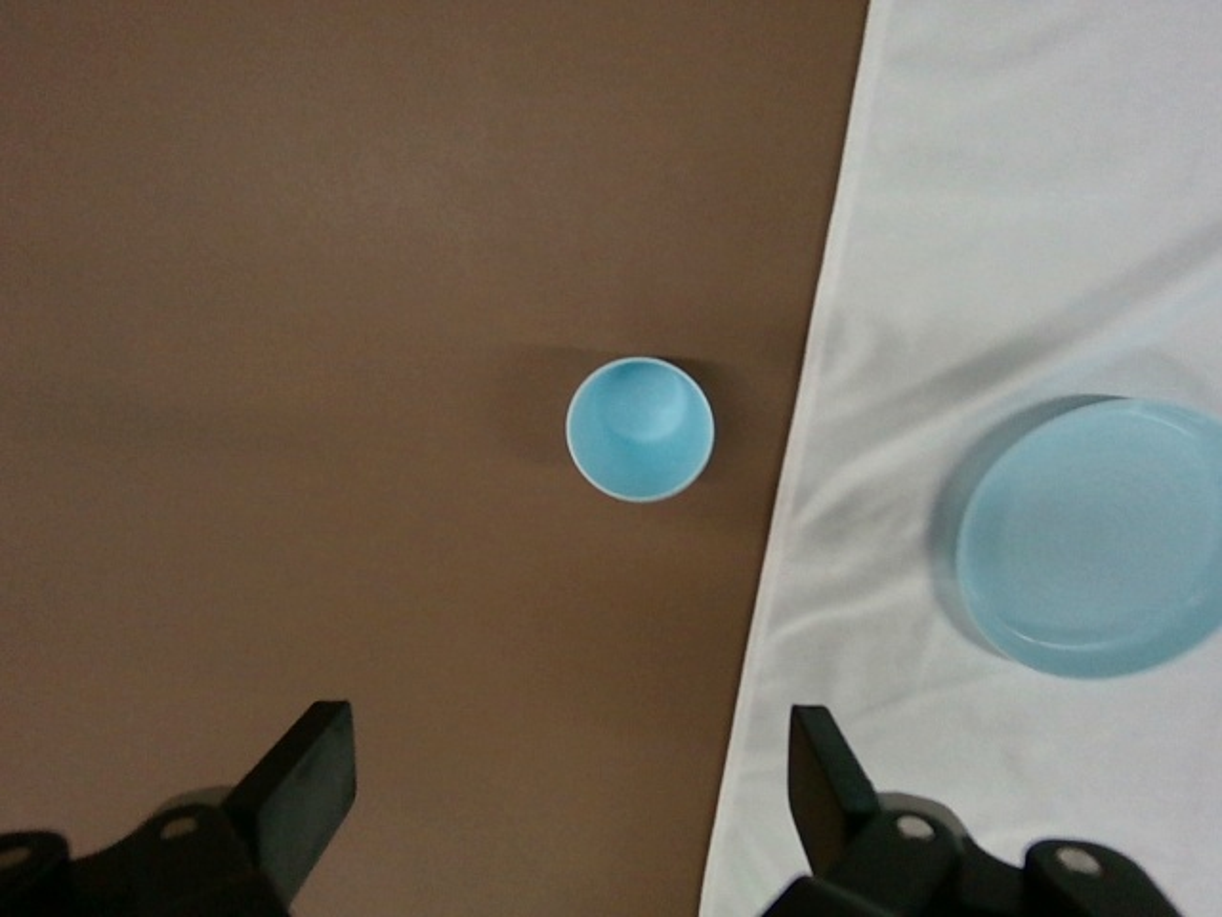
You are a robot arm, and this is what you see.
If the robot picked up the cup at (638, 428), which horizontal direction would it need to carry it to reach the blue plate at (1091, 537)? right
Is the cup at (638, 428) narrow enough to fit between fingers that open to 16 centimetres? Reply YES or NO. YES
